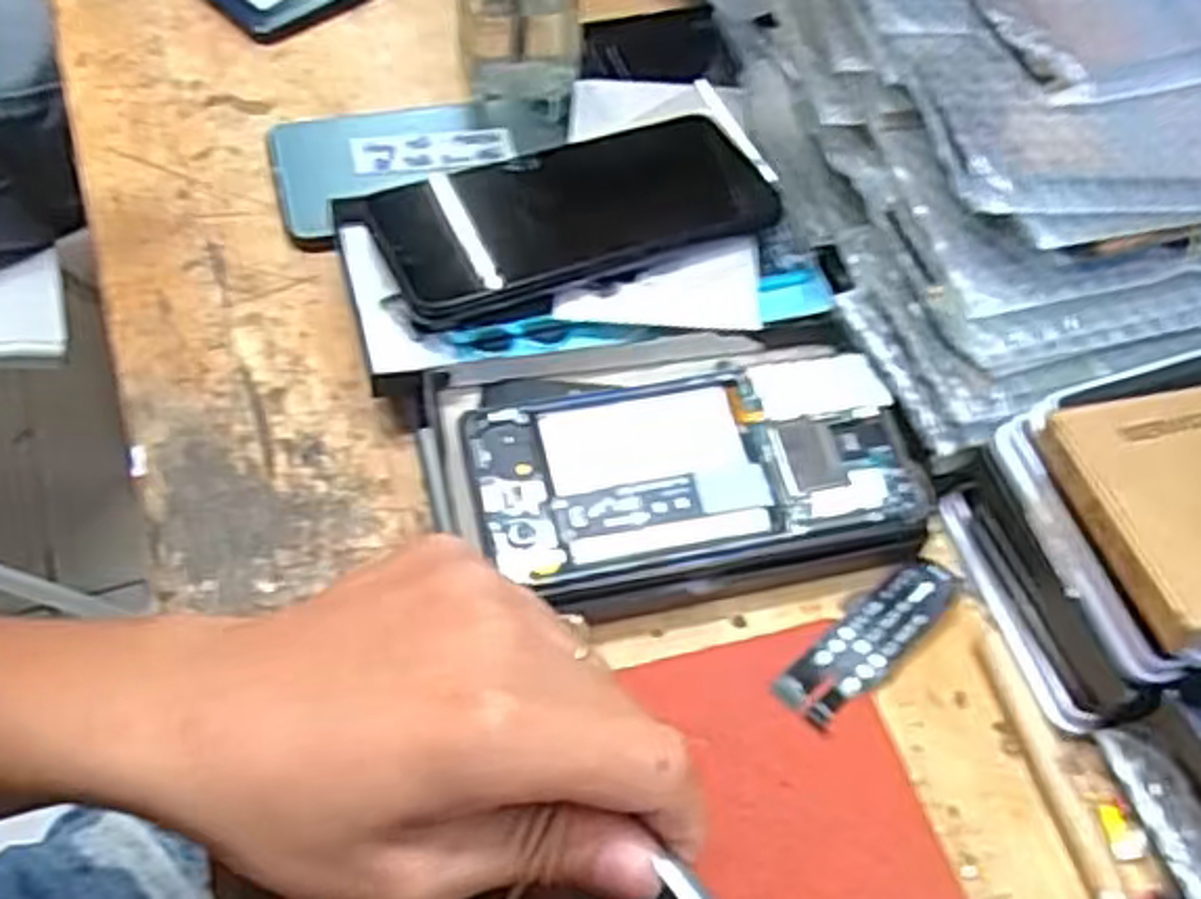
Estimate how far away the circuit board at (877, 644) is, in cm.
42.4
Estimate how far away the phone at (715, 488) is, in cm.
42.7
